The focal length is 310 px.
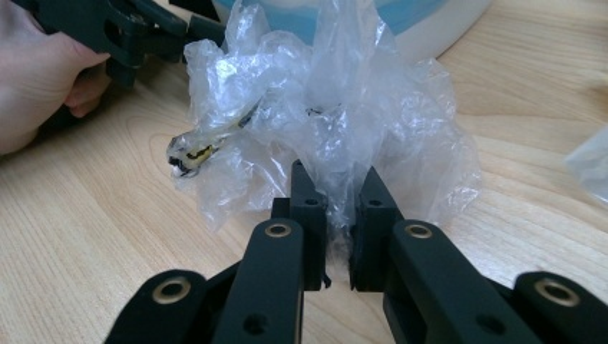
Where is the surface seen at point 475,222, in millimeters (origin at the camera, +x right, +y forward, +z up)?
(68, 123, -20)

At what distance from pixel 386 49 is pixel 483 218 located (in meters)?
0.078

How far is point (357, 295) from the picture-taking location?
11.9cm

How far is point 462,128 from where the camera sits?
15.3 cm

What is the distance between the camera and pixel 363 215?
0.078 meters

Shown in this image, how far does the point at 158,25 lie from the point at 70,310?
13.5 cm

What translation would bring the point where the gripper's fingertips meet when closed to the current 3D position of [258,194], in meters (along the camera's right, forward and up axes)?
(-0.026, 0.007, -0.002)

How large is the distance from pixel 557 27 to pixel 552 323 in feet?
0.655

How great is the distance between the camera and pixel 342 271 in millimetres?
91

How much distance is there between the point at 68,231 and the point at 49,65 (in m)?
0.085

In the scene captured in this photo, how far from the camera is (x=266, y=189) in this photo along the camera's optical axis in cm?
11.8

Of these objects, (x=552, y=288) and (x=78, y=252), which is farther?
(x=78, y=252)

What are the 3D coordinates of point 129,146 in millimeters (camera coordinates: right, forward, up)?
(-106, 189, 15)

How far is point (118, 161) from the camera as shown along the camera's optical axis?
7.23 inches

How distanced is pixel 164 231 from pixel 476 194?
0.140 m

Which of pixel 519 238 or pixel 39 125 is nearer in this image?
pixel 519 238

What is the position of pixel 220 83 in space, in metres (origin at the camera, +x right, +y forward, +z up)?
(-0.032, 0.119, 0.034)

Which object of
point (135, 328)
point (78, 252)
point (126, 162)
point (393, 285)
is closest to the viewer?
point (135, 328)

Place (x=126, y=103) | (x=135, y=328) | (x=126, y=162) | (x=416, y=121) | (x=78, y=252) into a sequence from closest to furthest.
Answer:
(x=135, y=328) → (x=416, y=121) → (x=78, y=252) → (x=126, y=162) → (x=126, y=103)

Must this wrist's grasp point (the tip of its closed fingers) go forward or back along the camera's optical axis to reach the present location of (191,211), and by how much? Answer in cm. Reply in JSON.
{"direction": "forward", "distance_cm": 4.2}

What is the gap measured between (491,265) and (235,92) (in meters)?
0.116

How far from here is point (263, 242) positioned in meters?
0.068

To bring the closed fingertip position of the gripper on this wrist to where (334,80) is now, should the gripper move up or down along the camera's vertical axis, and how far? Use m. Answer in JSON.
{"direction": "up", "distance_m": 0.037}

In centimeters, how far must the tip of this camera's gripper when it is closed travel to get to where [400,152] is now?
2.8

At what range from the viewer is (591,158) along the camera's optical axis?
0.131m

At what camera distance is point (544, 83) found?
159 mm
